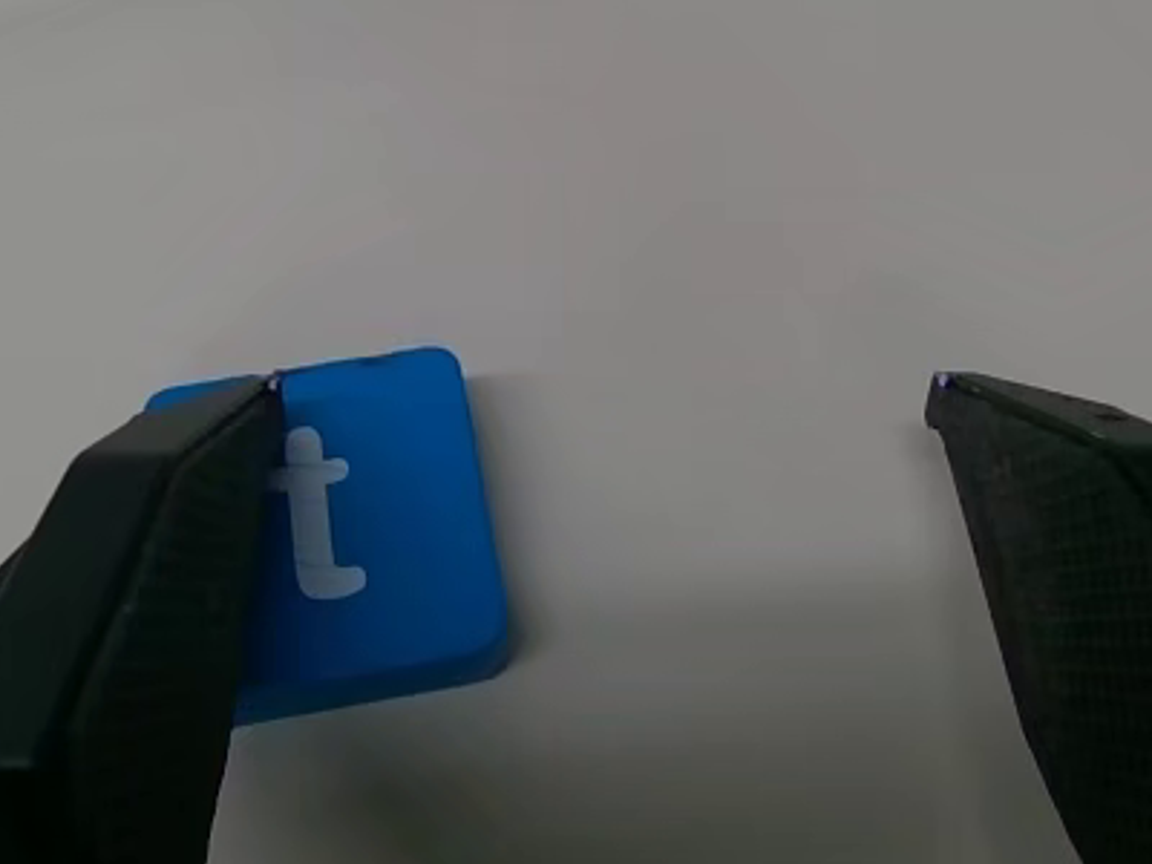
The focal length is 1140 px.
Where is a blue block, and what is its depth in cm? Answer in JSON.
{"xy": [387, 600], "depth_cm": 9.6}
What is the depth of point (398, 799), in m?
0.097
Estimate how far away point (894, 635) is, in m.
0.102
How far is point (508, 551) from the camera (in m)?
0.109
